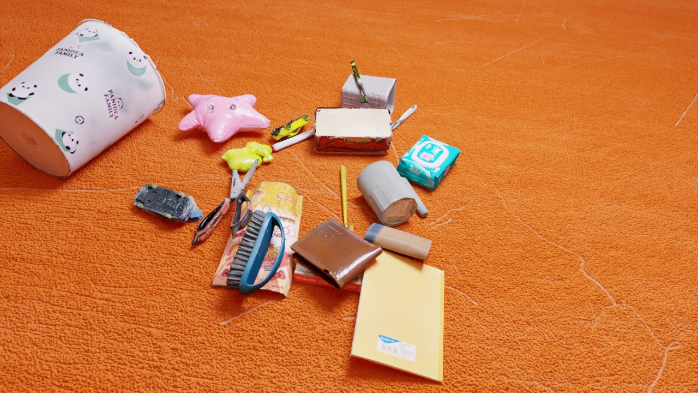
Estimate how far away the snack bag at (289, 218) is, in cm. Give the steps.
Edges: (278, 181), (261, 289)
Real span ≈ 19.0 cm
Span in the image = √((278 - 261)² + (289 - 181)²) = 109 px
Focal length ≈ 500 px
Depth = focal length × real span / span in the image = 500 × 19.0 / 109 = 87.2 cm
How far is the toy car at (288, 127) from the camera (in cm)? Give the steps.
Edges: (272, 137), (309, 117)
Real span ≈ 9.3 cm
Span in the image = √((309 - 272)² + (137 - 117)²) = 42 px
Depth = focal length × real span / span in the image = 500 × 9.3 / 42 = 110.7 cm
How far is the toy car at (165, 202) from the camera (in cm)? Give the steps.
Edges: (141, 187), (197, 208)
Real span ≈ 11.1 cm
Span in the image = √((197 - 141)² + (208 - 187)²) = 60 px
Depth = focal length × real span / span in the image = 500 × 11.1 / 60 = 92.5 cm
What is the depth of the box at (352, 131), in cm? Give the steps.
Edges: (314, 132), (392, 134)
Real span ≈ 16.9 cm
Span in the image = √((392 - 314)² + (134 - 132)²) = 78 px
Depth = focal length × real span / span in the image = 500 × 16.9 / 78 = 108.3 cm
